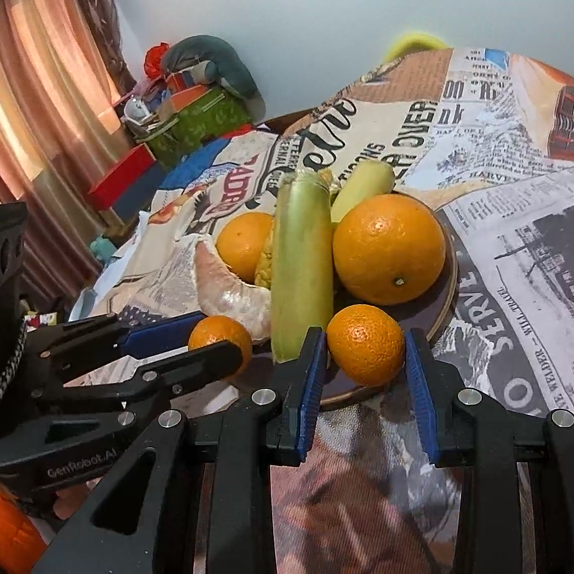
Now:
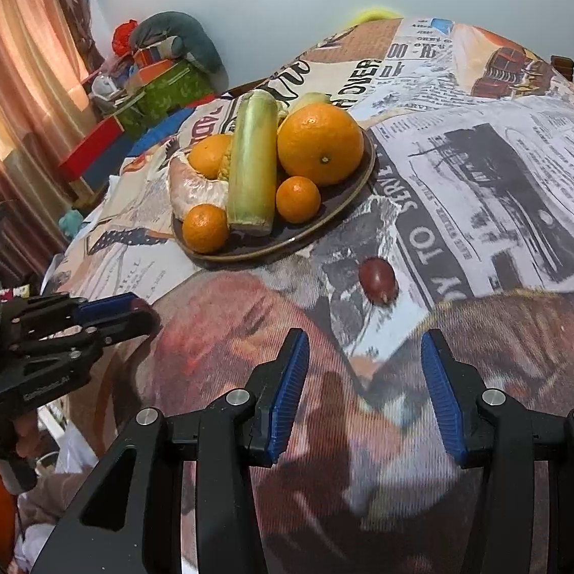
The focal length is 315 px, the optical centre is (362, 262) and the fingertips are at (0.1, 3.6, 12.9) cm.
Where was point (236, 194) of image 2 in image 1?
[282, 325]
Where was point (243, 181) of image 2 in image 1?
[290, 308]
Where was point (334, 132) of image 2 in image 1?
[411, 247]
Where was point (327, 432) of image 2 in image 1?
out of view
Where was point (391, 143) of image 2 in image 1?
[471, 235]
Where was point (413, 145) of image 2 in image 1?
[499, 240]
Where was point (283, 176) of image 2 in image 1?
[342, 297]
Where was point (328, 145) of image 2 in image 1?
[403, 263]
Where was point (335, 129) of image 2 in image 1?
[412, 242]
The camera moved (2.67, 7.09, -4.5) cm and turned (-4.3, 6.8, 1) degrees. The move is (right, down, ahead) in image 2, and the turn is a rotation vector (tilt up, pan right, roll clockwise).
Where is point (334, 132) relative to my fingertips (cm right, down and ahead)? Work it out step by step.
In image 1: (411, 247)
Lens distortion: too large to triangulate
Depth by eye ≈ 20.8 cm
Right of the camera ≈ -2.0 cm
Down from the camera ≈ -9.2 cm
From the fingertips = (right, down, depth) - fingertips = (-2.0, -9.2, 20.8) - (0.1, 3.6, 12.9) = (-2.1, -12.8, 7.9) cm
Would closing now pinch that exact spot? no
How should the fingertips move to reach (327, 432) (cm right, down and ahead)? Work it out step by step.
In image 1: out of view, so can't triangulate
Depth by eye ≈ 12.6 cm
Right of the camera ≈ -1.6 cm
Down from the camera ≈ 7.6 cm
From the fingertips = (right, down, depth) - fingertips = (-1.6, 7.6, 12.6) - (0.1, 3.6, 12.9) = (-1.7, 4.0, -0.3) cm
Would closing now pinch that exact spot? no
